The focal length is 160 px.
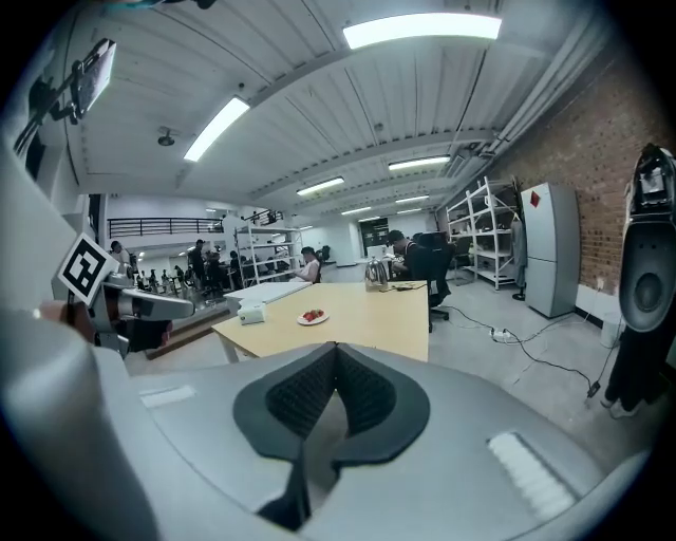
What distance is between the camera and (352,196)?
15.273ft

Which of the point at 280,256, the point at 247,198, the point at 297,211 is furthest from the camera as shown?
the point at 297,211

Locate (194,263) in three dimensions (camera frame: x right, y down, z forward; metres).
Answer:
(-4.172, -0.020, 3.699)

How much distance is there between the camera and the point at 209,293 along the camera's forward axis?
3.88 metres

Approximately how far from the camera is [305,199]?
477.3cm

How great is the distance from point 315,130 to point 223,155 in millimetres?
1532

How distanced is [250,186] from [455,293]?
490.5 centimetres

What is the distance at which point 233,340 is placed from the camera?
561 mm

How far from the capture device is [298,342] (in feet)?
1.75

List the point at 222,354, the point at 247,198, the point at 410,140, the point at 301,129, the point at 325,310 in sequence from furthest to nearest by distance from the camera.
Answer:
the point at 247,198
the point at 410,140
the point at 301,129
the point at 222,354
the point at 325,310

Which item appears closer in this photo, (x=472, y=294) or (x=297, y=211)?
(x=472, y=294)

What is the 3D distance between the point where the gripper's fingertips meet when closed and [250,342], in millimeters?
614

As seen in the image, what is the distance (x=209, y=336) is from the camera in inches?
82.85

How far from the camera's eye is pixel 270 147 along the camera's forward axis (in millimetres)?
2115

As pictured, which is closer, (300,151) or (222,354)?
(222,354)

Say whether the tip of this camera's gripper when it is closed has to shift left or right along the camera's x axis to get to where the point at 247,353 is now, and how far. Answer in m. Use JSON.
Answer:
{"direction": "left", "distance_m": 0.329}

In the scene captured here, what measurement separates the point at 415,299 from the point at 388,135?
9.216 feet

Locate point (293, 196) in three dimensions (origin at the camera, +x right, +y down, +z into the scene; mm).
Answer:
(-1337, -2001, 4363)

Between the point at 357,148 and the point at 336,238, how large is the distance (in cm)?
300.4

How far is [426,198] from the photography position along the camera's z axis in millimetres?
4487

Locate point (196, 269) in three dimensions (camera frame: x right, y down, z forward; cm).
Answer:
(-411.4, 16.4, 372.9)

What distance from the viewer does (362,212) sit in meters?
5.13

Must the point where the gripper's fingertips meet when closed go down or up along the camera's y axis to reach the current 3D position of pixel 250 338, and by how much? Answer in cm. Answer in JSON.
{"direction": "down", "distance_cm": 25.7}

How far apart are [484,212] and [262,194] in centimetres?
492.8

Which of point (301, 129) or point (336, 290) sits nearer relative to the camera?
point (336, 290)

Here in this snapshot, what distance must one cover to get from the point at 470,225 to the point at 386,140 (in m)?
2.92

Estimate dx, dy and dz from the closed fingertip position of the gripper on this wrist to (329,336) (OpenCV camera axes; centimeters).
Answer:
(-2.9, 21.3, 45.0)
